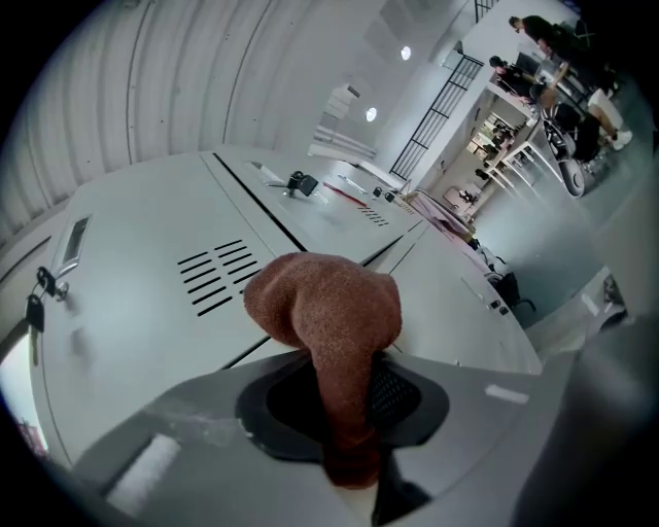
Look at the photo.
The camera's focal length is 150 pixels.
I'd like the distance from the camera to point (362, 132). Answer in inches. 155.3 inches or so.
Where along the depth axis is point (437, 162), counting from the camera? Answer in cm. The depth is 397.1 centimeters.
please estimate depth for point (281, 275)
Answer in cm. It's roughly 9.5 centimeters from the lens.
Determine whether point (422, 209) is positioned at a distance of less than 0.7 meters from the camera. No.
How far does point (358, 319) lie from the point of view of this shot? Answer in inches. Estimated at 3.0 inches.
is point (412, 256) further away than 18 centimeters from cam Yes.
